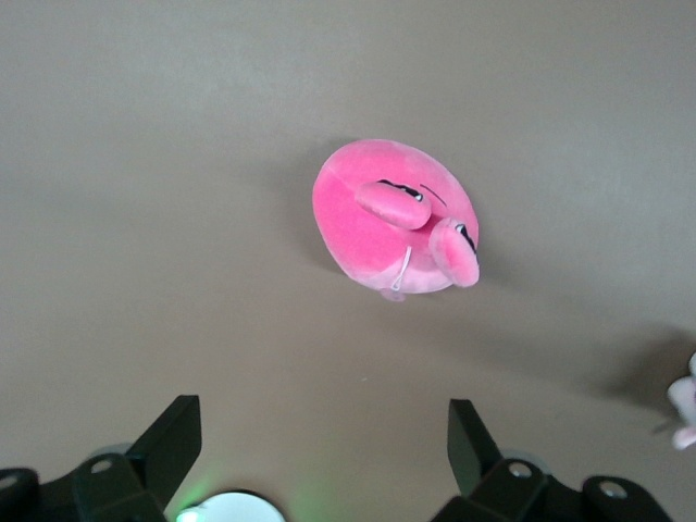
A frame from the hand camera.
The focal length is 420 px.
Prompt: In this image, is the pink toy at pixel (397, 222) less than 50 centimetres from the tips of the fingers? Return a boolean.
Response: true

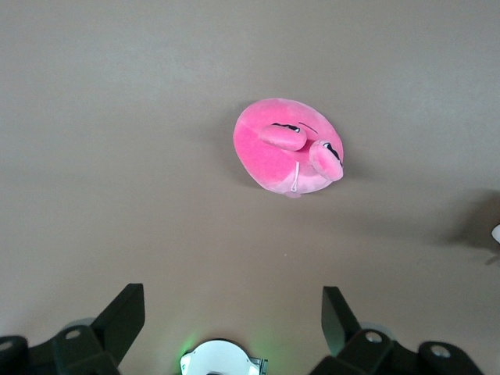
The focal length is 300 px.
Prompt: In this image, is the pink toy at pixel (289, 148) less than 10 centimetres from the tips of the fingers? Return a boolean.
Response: false

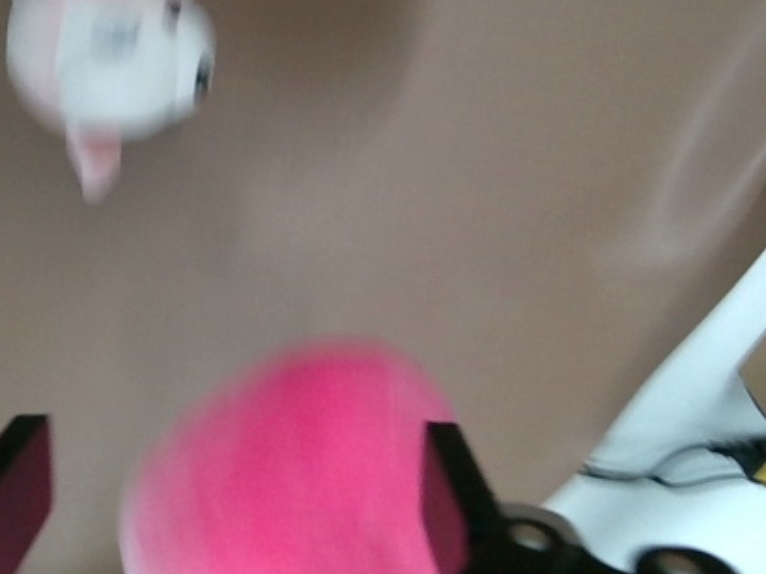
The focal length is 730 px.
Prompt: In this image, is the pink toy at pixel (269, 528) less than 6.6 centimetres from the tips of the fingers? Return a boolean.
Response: true

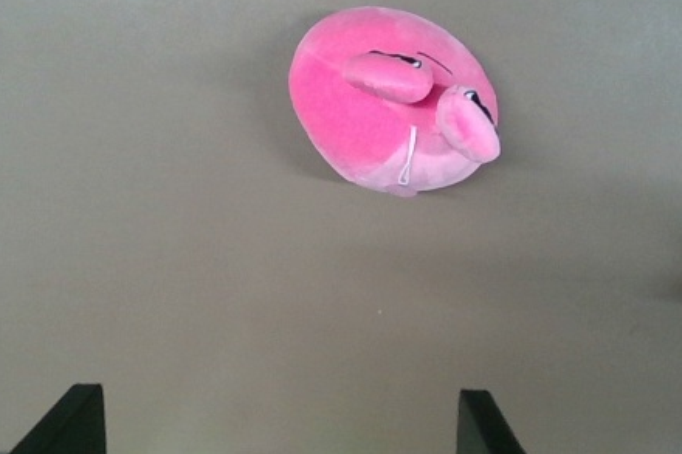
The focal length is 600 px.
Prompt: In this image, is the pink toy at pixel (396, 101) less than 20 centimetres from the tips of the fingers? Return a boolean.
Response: false

